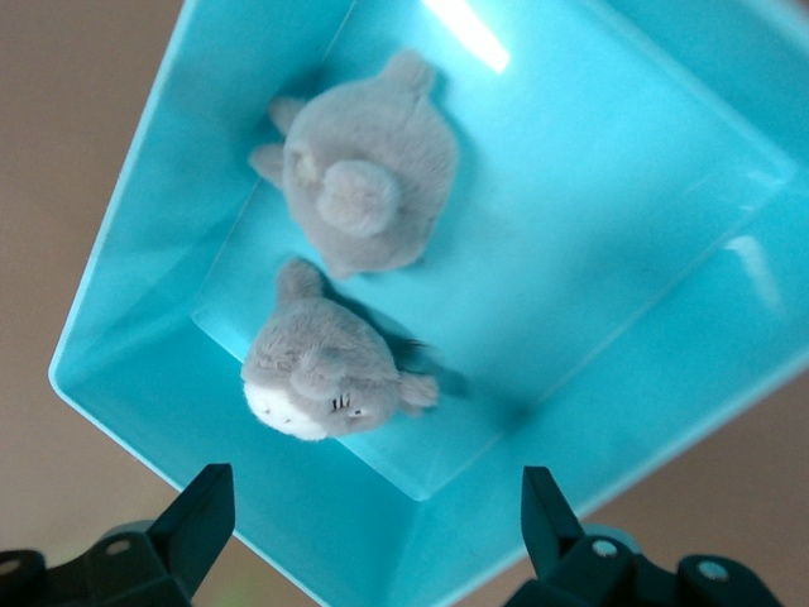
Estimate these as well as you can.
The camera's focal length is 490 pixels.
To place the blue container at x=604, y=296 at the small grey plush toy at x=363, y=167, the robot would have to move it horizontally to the left in the image.
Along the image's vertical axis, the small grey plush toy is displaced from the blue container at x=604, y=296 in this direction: up.
